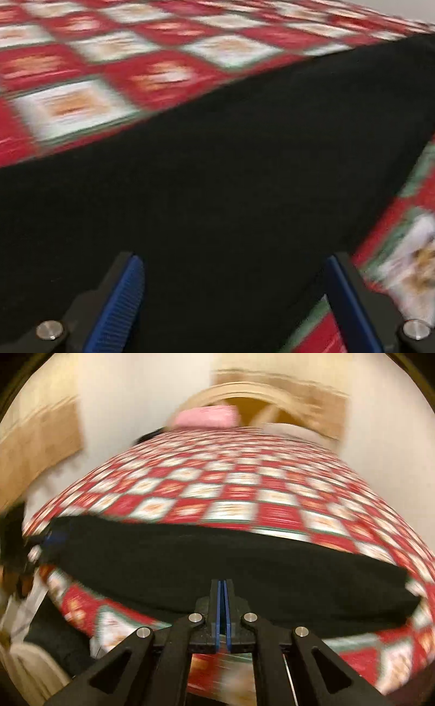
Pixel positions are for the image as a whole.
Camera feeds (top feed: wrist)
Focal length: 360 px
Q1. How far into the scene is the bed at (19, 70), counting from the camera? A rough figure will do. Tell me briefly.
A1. Close to 0.30 m.

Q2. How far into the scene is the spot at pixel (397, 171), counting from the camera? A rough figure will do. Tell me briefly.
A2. Close to 0.25 m.

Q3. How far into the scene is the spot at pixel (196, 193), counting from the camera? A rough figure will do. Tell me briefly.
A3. Close to 0.20 m.

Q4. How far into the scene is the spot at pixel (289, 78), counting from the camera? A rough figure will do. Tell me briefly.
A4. Close to 0.31 m.

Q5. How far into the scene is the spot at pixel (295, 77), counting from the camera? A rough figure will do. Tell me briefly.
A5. Close to 0.31 m.

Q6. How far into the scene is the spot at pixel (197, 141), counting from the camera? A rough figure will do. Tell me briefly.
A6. Close to 0.22 m.

